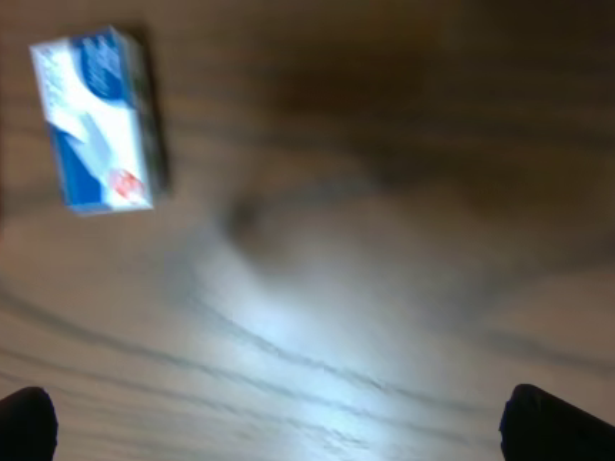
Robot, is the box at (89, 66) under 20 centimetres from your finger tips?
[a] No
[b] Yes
[b]

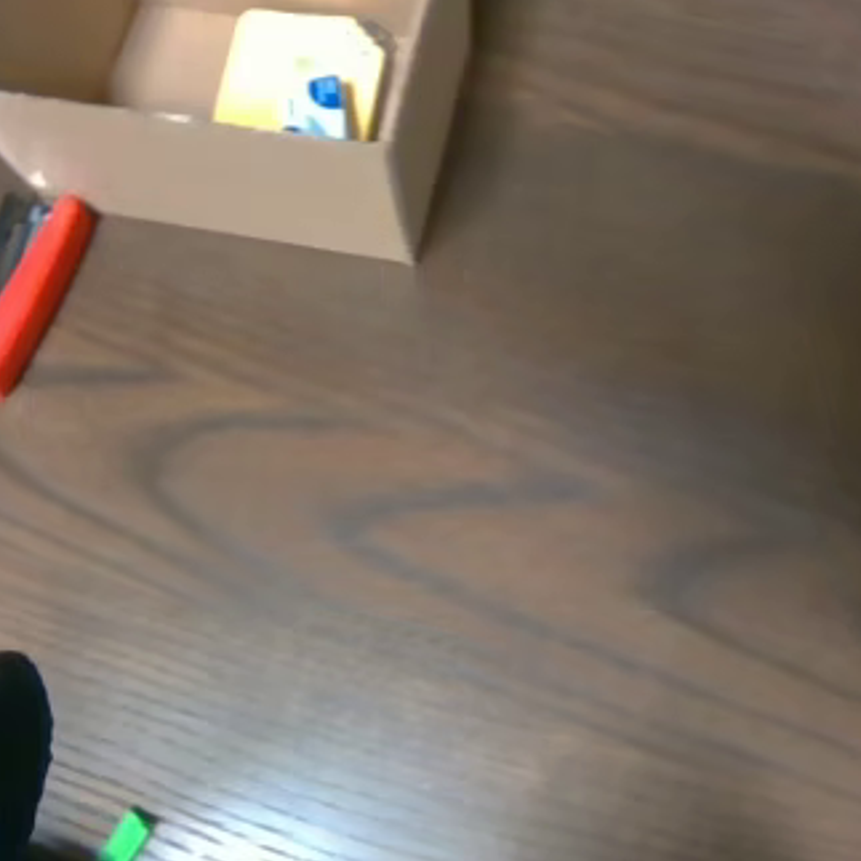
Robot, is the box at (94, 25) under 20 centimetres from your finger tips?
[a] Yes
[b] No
[b]

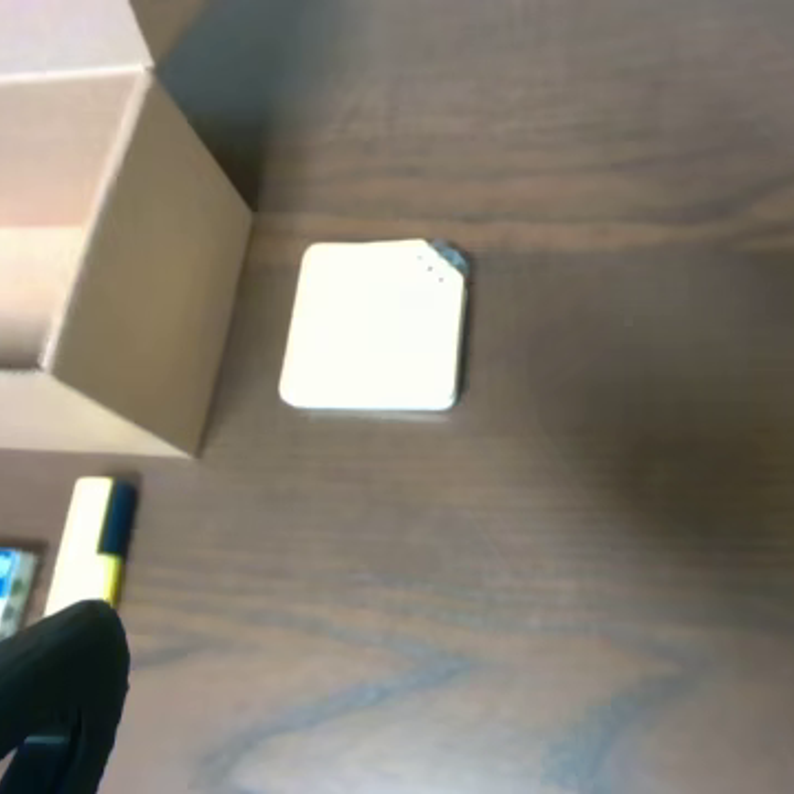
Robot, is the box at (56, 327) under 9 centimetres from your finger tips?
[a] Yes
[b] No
[b]

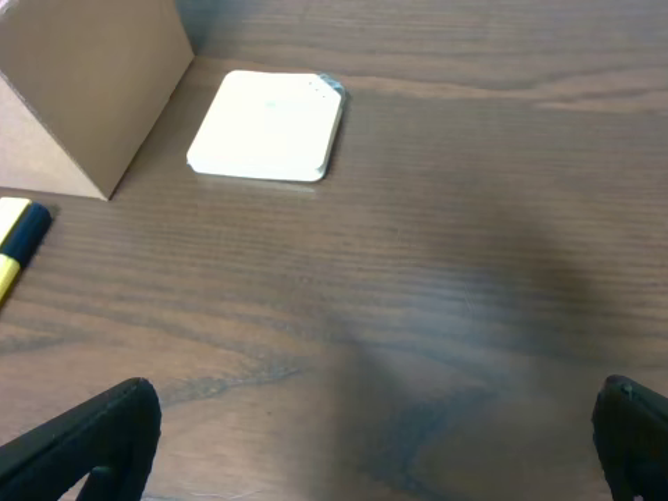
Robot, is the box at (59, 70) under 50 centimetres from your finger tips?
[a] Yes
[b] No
[a]

